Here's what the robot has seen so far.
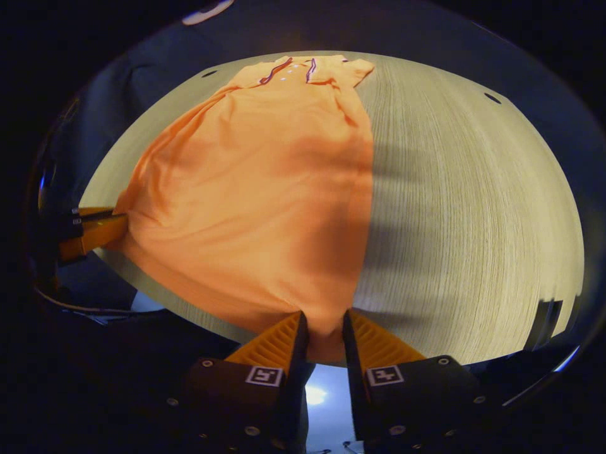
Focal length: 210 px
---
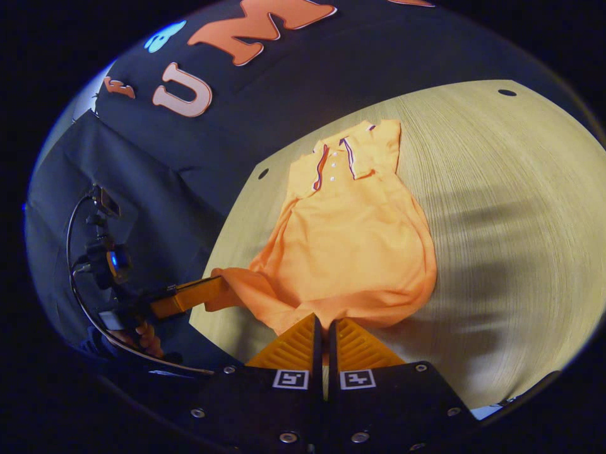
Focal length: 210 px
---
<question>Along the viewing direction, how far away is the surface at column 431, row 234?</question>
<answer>approximately 7 inches</answer>
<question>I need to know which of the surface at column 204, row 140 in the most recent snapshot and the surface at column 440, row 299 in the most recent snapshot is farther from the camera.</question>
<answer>the surface at column 204, row 140 in the most recent snapshot</answer>
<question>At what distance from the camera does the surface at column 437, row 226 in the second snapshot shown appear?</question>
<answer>approximately 7 inches</answer>
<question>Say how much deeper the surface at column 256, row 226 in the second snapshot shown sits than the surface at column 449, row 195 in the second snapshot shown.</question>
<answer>approximately 11 inches</answer>
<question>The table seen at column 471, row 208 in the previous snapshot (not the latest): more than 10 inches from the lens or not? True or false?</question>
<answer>false</answer>
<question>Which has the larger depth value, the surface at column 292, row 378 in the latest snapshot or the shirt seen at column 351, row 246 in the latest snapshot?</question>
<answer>the shirt seen at column 351, row 246 in the latest snapshot</answer>
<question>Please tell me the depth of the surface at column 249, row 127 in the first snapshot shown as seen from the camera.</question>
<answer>approximately 8 inches</answer>
